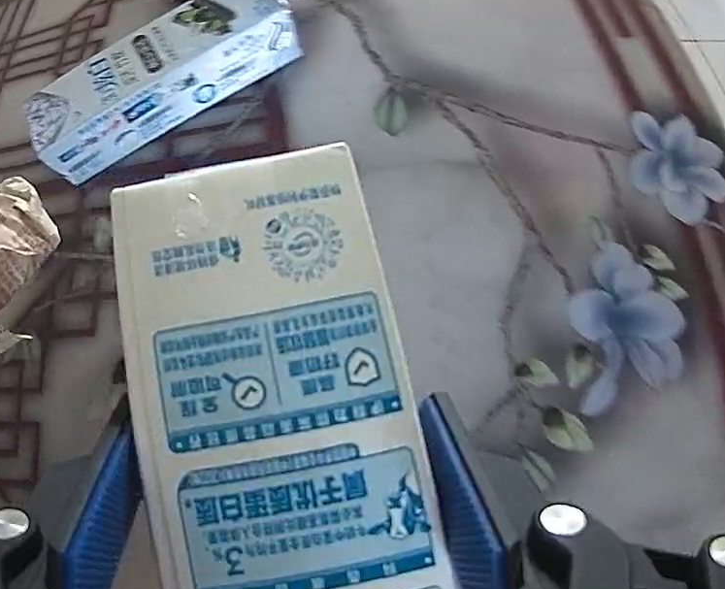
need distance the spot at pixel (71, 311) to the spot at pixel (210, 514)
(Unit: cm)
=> 20.2cm
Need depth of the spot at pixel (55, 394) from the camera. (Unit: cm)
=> 24.4cm
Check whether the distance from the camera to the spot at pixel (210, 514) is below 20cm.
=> Yep
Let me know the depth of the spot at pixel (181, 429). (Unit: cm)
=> 9.8cm
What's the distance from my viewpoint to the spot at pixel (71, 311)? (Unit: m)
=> 0.259m
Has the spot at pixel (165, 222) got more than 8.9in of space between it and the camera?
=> Nope
